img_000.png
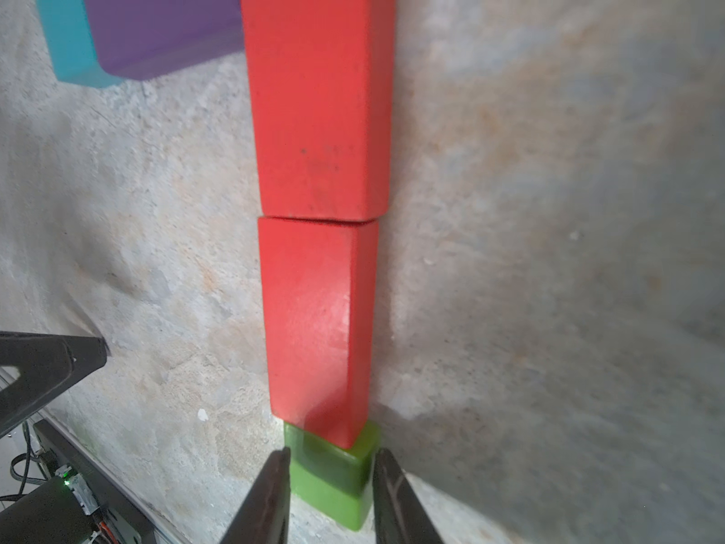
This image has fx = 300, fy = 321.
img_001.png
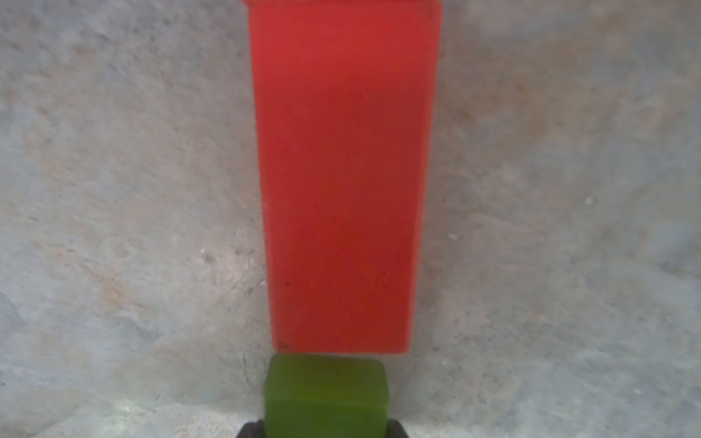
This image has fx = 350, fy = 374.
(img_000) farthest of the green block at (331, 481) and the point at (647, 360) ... the green block at (331, 481)
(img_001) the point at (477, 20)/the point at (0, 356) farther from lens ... the point at (0, 356)
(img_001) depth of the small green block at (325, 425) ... 8 cm
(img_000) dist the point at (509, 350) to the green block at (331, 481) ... 6 cm
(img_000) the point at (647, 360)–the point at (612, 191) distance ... 3 cm
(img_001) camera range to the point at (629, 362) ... 10 cm
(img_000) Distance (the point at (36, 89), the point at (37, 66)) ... 1 cm
